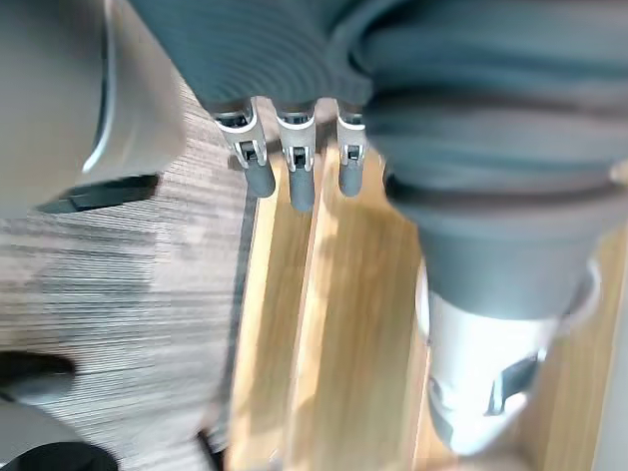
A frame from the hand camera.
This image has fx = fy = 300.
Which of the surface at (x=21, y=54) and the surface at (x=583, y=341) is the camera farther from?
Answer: The surface at (x=583, y=341).
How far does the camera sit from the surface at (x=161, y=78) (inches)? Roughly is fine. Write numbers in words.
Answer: Seven inches.
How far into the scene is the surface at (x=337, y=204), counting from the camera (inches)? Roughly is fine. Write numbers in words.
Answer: Thirteen inches.
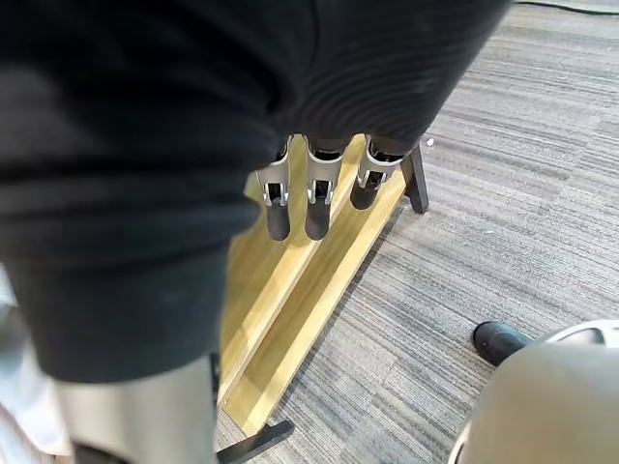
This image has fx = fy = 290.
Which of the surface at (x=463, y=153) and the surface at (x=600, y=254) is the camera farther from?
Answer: The surface at (x=463, y=153).
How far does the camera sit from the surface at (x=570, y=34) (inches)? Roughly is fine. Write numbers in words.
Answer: Twenty-one inches.
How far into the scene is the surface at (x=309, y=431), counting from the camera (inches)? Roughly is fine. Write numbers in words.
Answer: Twenty-one inches.
